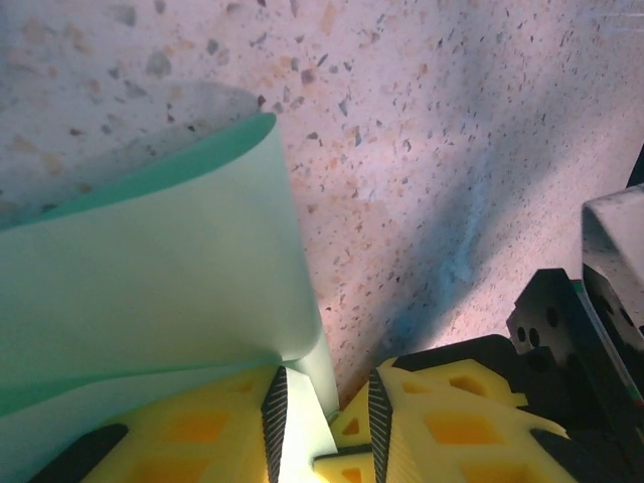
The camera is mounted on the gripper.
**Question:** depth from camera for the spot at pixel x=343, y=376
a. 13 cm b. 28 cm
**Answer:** a. 13 cm

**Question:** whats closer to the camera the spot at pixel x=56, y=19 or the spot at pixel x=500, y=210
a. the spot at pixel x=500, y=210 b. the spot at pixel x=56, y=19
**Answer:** b. the spot at pixel x=56, y=19

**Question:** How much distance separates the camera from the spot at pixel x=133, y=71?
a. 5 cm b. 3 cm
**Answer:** a. 5 cm

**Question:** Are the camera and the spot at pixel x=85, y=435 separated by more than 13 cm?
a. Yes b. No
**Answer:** b. No

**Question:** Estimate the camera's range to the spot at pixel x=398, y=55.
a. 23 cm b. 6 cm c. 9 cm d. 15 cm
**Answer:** c. 9 cm

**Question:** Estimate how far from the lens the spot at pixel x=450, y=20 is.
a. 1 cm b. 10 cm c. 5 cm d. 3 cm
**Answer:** b. 10 cm

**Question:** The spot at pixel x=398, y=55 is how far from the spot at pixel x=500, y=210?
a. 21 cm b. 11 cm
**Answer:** b. 11 cm

